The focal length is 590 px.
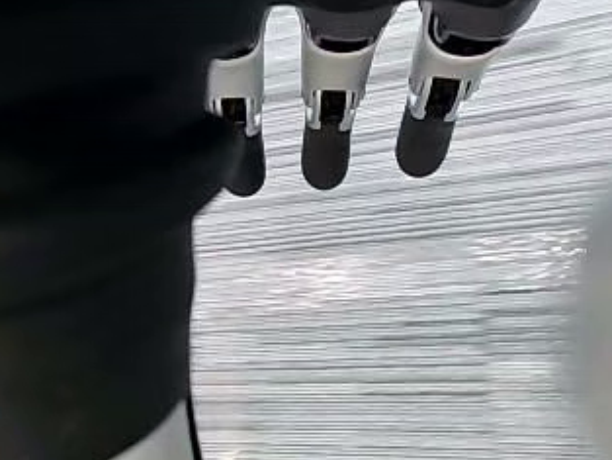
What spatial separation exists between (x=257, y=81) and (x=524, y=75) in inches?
20.36

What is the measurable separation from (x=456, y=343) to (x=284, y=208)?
229 millimetres

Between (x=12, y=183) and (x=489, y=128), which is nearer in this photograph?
(x=12, y=183)

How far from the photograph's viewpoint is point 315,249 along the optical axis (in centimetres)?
63.3

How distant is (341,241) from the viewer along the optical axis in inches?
24.64

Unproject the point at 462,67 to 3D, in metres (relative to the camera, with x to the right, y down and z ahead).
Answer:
(0.040, -0.041, 0.151)

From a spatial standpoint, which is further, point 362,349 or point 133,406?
point 362,349

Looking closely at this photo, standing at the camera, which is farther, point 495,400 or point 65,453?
point 495,400

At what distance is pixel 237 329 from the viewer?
641 millimetres

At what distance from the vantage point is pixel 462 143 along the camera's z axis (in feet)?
1.99

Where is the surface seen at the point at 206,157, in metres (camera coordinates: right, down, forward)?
(-0.011, -0.008, 0.062)

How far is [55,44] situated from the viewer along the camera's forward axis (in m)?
0.05

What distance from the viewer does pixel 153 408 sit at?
6.6cm

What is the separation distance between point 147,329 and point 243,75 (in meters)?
0.10

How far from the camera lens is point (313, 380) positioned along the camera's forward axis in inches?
23.73

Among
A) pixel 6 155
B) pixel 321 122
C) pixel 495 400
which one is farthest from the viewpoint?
pixel 495 400

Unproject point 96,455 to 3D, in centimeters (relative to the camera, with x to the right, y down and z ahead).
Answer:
(-2.2, 2.3, 6.1)

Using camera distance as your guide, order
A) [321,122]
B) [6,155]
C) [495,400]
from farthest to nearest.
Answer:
[495,400] > [321,122] > [6,155]

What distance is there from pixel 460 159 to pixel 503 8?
50.9cm

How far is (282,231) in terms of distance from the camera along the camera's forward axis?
64.9 centimetres

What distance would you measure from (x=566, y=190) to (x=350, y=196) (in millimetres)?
207

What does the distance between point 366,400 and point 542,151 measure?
29.6 cm

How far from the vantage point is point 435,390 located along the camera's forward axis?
0.56 m
